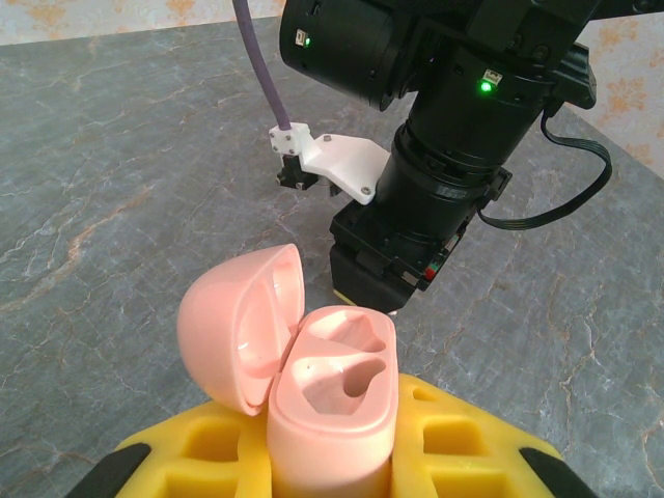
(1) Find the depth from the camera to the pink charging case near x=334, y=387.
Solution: 0.073 meters
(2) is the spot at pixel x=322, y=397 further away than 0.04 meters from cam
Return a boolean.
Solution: true
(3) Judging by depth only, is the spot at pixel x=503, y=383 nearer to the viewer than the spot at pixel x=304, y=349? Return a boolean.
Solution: false
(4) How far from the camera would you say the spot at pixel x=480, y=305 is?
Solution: 0.349 meters
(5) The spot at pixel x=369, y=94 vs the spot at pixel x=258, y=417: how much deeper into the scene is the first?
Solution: 0.124 meters
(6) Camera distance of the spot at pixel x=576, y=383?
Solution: 0.324 meters
